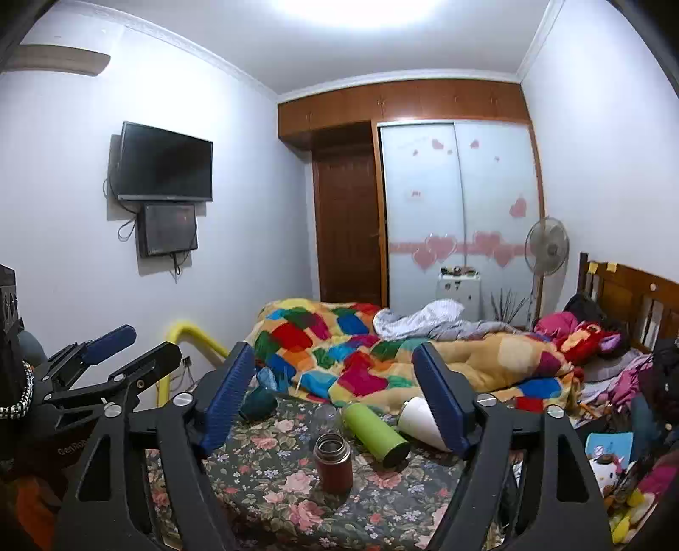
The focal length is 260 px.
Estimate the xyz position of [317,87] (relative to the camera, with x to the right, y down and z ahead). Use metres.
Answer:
(-0.142, -2.011, 2.190)

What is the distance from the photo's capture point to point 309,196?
318.1 cm

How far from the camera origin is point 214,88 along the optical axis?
4.963 feet

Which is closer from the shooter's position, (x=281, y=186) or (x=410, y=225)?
(x=410, y=225)

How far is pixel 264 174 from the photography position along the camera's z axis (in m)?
2.307

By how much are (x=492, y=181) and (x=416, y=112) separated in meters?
0.929

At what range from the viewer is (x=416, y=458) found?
1.340 ft

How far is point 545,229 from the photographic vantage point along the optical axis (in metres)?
1.365

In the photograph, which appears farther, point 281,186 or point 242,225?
point 281,186

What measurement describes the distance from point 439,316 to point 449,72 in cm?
230.6

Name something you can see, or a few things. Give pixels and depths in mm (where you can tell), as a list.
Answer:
- green cup (375,432): 439 mm
- white cup (418,417): 443 mm
- dark teal cup (256,403): 562 mm
- clear glass jar (327,415)

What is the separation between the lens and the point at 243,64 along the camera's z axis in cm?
159.5

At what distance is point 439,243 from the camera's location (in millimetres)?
2175

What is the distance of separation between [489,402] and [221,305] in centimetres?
196.0

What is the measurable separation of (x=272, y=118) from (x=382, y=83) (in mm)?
1198

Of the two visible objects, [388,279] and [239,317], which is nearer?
[239,317]

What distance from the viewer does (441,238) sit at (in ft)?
7.092

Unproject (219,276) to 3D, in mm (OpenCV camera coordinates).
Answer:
(-823, -24, 1809)
